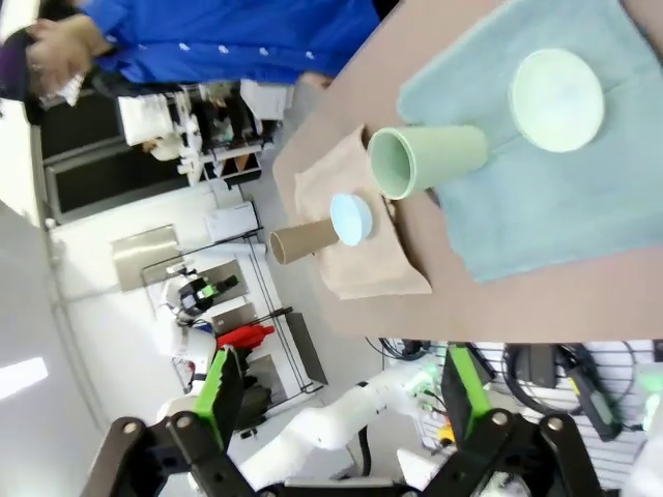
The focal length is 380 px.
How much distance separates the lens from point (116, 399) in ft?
11.898

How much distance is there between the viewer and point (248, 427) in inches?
161.90

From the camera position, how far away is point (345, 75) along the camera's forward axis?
28.29 inches

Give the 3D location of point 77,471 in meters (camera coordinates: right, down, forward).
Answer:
(-2.521, 2.094, 2.593)

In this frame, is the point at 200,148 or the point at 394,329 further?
the point at 200,148

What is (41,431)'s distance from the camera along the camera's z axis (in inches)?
94.21

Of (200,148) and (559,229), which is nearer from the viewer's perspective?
(559,229)

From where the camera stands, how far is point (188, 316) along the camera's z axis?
962 millimetres

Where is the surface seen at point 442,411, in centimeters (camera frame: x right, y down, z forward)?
(29.6, 43.4, 96.2)

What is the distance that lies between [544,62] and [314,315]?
139.14 inches

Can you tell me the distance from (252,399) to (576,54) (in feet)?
14.566

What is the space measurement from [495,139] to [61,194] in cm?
453.3

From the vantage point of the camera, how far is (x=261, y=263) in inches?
174.25

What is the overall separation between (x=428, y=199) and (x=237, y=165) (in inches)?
127.40

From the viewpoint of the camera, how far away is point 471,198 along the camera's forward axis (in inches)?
21.39

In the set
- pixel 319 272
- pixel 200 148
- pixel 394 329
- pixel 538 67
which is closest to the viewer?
pixel 538 67

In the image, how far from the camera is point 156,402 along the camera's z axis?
3826 millimetres

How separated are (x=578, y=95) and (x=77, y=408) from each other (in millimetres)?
4432

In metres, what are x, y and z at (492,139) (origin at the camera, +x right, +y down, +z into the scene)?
(0.217, -0.163, 0.477)

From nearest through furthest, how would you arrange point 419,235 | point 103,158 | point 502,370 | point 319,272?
point 419,235 < point 502,370 < point 319,272 < point 103,158

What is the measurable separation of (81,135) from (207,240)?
2.033 m

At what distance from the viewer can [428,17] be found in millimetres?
489

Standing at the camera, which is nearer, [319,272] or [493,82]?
[493,82]
